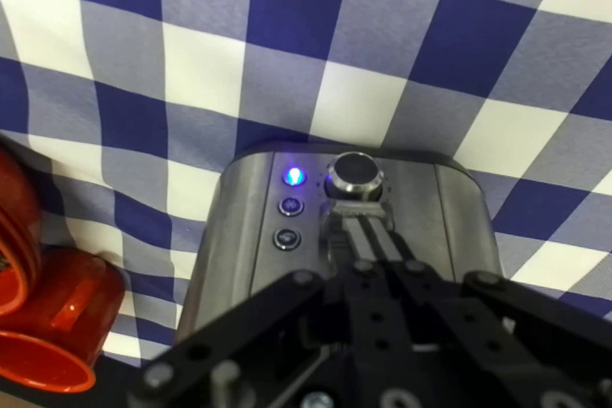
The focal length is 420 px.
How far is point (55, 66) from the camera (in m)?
0.23
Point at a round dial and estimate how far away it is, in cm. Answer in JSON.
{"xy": [355, 171], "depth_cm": 18.7}
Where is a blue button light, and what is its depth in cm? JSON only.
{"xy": [294, 176], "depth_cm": 20.0}
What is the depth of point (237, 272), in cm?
17.2
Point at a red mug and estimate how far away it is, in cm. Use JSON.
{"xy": [69, 315], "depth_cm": 29.5}
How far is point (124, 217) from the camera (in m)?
0.30
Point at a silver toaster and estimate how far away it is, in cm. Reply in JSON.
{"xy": [422, 205], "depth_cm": 19.4}
